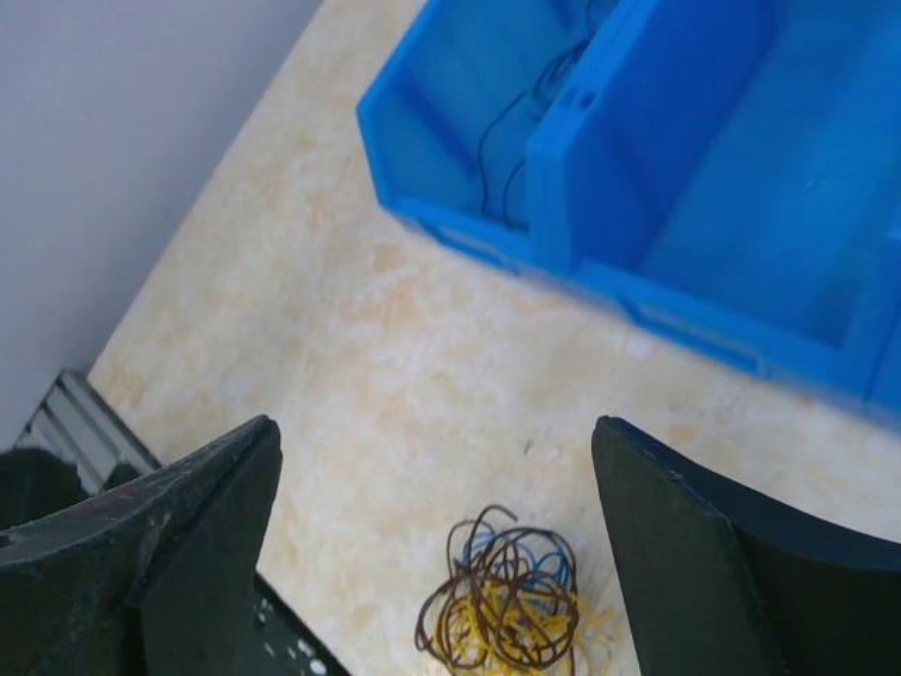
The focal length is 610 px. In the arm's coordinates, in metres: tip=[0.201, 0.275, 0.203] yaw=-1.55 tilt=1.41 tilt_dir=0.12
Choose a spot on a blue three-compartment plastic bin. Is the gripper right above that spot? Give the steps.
Blue three-compartment plastic bin: at (751, 165)
Where the gripper would land: (649, 554)
Error right in the image: about 0.092 m
Error up in the image: about 0.200 m
Image right, in the arm's axes = (cos(yaw), sin(yaw)) = (cos(-1.55), sin(-1.55)) = (0.021, -1.000)
Image up, in the arm's axes = (-sin(yaw), cos(yaw)) = (1.000, 0.021)
Move = error right * image right + error up * image up = 0.092 * (0.021, -1.000) + 0.200 * (1.000, 0.021) = (0.202, -0.088) m
New position = tip + move = (0.201, 0.275) + (0.202, -0.088) = (0.403, 0.187) m
Distance to move = sqrt(0.202^2 + (-0.088)^2) = 0.220 m
Lined up (within 0.02 m)? 0.220 >= 0.02, so no
